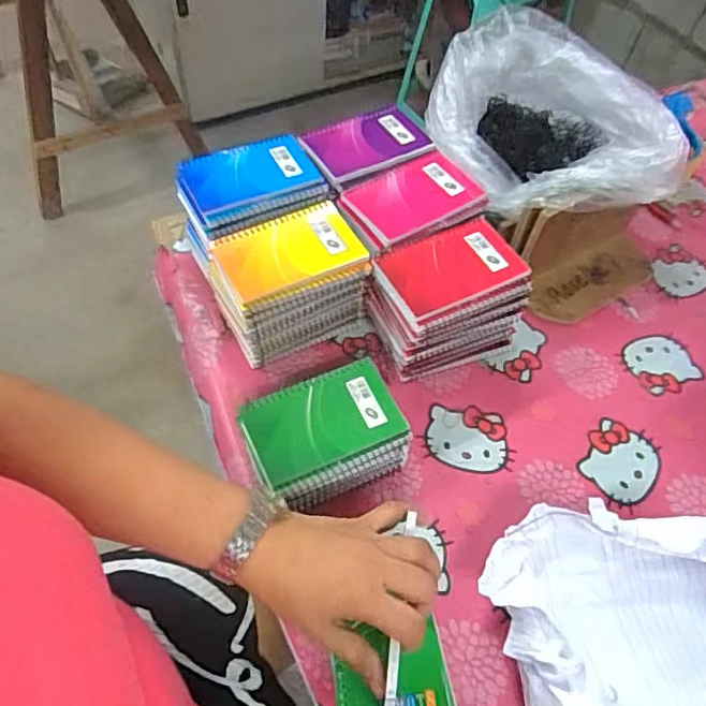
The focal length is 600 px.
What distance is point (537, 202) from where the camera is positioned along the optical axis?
2.012ft

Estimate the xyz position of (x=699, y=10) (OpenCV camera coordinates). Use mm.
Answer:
(988, -979, 1704)

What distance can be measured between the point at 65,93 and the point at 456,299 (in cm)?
173.3

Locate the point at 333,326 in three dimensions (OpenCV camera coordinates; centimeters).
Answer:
(-2.1, -2.8, 64.6)

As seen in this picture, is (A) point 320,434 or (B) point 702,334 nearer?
(A) point 320,434

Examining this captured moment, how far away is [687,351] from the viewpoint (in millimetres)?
677

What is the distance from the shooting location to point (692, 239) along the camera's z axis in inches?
30.59

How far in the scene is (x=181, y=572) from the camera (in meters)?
0.55

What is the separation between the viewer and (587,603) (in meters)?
0.51

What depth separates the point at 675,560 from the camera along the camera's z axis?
49.4 cm

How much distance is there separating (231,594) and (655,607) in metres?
0.38

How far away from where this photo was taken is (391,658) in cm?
37.4

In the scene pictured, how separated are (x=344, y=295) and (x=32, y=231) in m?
1.36

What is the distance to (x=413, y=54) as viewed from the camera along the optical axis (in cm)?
191.5

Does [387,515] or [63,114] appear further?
[63,114]

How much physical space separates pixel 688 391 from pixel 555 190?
0.856 ft

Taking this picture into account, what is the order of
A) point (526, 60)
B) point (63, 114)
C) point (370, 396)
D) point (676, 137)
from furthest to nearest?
1. point (63, 114)
2. point (526, 60)
3. point (676, 137)
4. point (370, 396)

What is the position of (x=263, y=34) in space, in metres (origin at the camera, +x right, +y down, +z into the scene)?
(-0.260, -0.923, 1.732)

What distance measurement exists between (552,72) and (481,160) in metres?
0.15

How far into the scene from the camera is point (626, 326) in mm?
692

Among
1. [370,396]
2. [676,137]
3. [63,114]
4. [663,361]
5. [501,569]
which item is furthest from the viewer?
[63,114]

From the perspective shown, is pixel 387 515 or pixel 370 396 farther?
pixel 370 396

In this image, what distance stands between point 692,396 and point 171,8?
64.41 inches
